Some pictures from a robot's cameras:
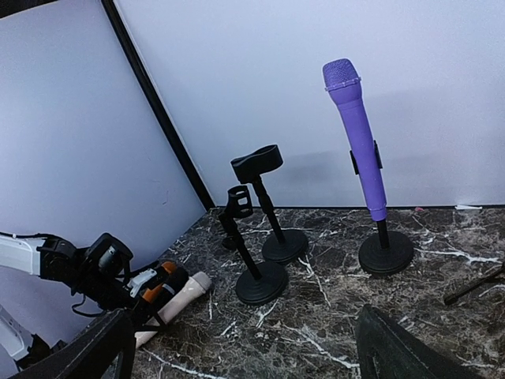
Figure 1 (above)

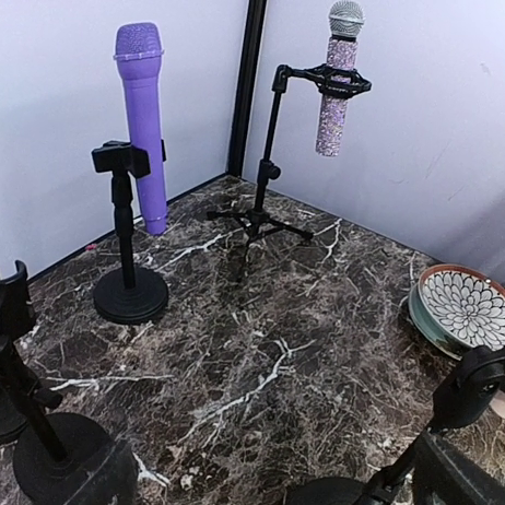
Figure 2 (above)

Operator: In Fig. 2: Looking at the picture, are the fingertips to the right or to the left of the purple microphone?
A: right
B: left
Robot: A
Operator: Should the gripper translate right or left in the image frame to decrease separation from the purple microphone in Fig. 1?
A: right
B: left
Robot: A
